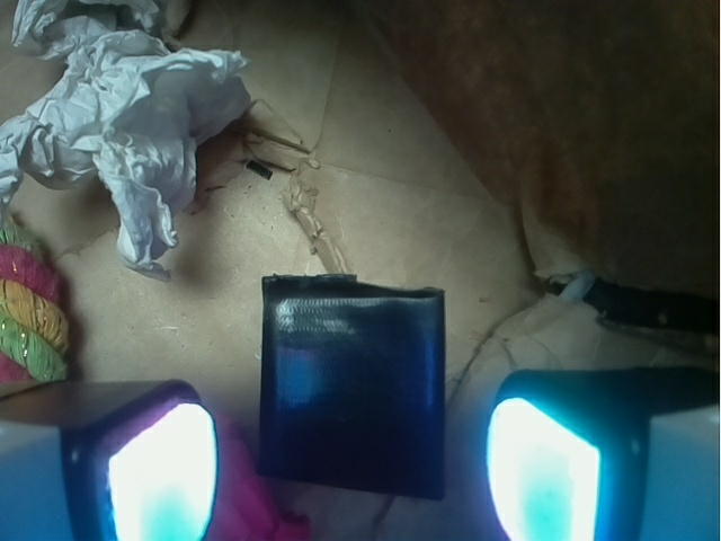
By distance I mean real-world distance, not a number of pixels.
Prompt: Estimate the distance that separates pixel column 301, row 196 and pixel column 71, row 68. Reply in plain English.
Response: The vector from pixel column 301, row 196 to pixel column 71, row 68 has a length of 2.4 inches.

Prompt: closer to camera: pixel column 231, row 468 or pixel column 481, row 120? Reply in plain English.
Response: The nearer to the camera, of pixel column 231, row 468 and pixel column 481, row 120, is pixel column 231, row 468.

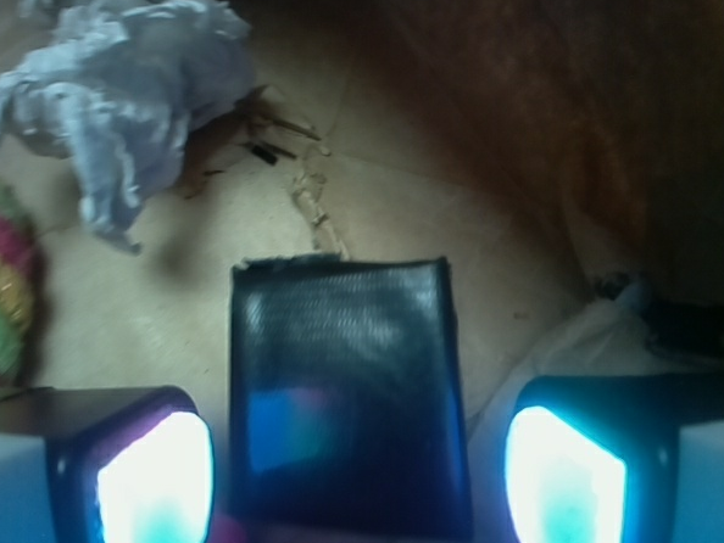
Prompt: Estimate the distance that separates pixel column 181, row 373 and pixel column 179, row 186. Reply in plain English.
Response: The vector from pixel column 181, row 373 to pixel column 179, row 186 has a length of 1.8 inches.

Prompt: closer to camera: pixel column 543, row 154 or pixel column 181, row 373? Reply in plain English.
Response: The nearer to the camera, of pixel column 543, row 154 and pixel column 181, row 373, is pixel column 181, row 373.

